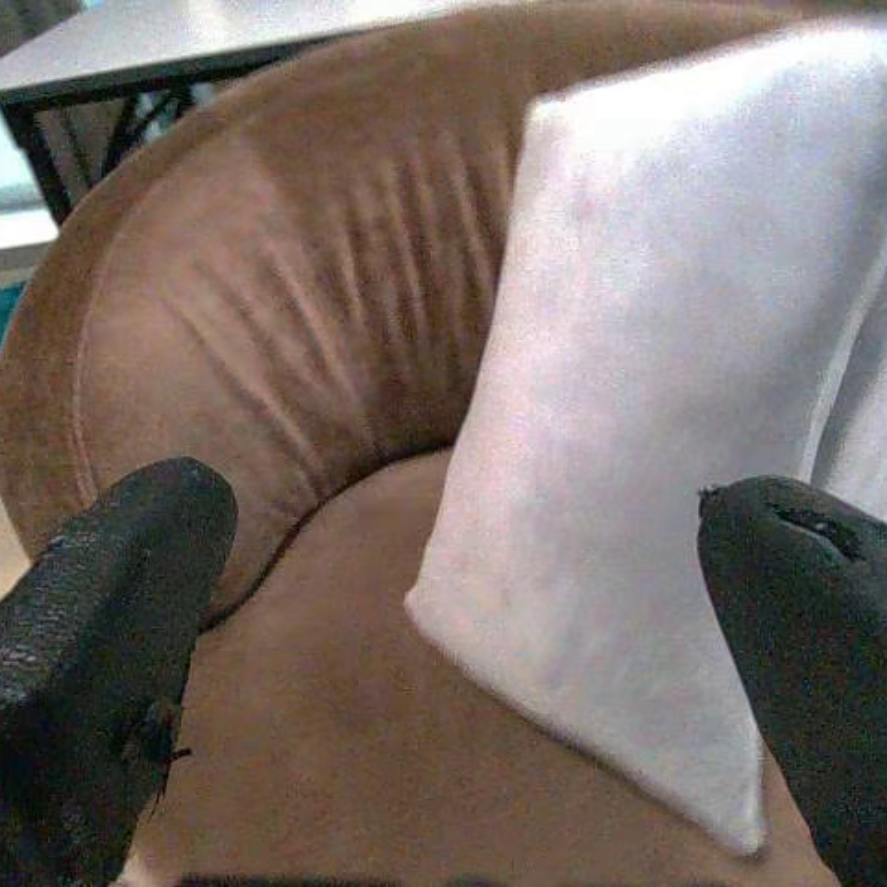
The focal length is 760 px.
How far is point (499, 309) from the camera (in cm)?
49.9
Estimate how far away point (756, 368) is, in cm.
39.2
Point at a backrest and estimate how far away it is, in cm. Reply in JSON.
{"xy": [263, 305], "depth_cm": 65.1}
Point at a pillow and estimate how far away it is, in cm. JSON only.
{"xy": [706, 211], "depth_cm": 38.8}
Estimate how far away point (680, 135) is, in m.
0.40
